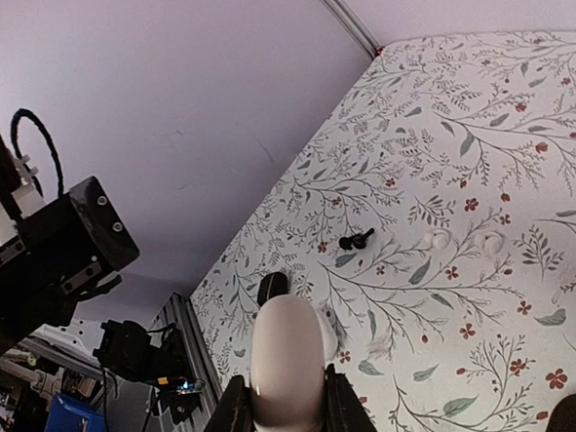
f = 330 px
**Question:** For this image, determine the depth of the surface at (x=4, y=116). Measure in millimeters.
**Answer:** 445 millimeters

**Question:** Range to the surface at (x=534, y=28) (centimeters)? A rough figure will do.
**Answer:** 36 centimeters

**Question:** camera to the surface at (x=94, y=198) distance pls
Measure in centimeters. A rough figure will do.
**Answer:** 20 centimeters

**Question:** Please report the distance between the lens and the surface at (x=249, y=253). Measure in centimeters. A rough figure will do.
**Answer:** 58 centimeters

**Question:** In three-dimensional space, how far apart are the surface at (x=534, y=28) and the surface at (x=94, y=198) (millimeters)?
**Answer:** 600 millimeters

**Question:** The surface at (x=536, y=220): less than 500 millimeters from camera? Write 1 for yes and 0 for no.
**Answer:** 1

